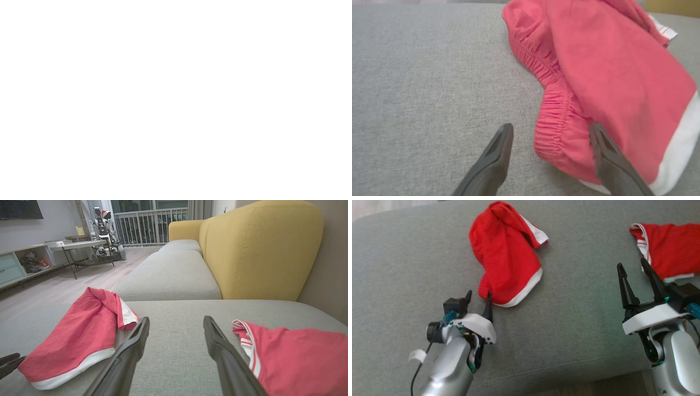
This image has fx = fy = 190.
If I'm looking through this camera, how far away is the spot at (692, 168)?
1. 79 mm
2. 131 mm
2. 131 mm

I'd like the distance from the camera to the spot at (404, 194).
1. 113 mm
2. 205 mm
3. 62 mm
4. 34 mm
1. 113 mm

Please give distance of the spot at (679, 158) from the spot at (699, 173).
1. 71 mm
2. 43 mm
2. 43 mm

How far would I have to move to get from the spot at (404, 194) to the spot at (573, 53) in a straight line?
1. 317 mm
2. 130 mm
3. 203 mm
2. 130 mm

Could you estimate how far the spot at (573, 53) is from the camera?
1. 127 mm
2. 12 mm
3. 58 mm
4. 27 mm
1. 127 mm

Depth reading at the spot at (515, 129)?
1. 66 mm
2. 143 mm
2. 143 mm

